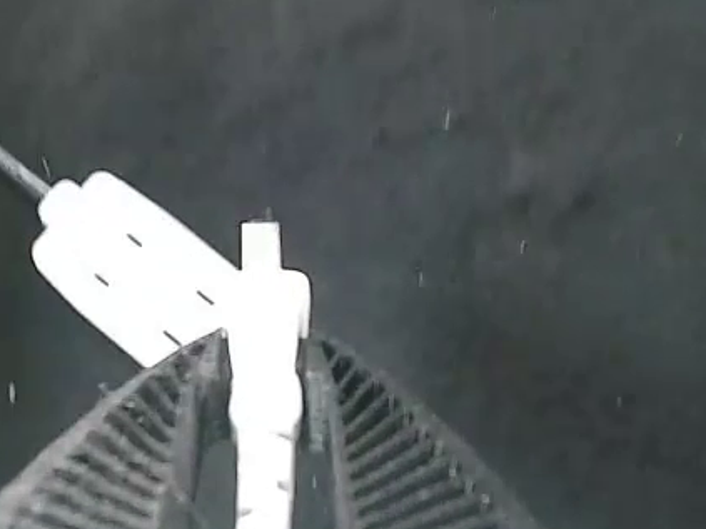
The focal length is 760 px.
Judge whether the white socket block at (129, 264) lies more than 9 inches away from the camera. (yes/no)
=> No
Depth estimate for the black bench at (533, 112), please.
=> Depth: 7.7 inches.
Checking: how far is pixel (167, 120) from my camera right now?
=> Estimated at 7.6 inches.
how far away is pixel (618, 508) from the camera in this shot
=> Somewhere near 7.4 inches.
Give me the depth of pixel (598, 274).
=> About 7.6 inches.
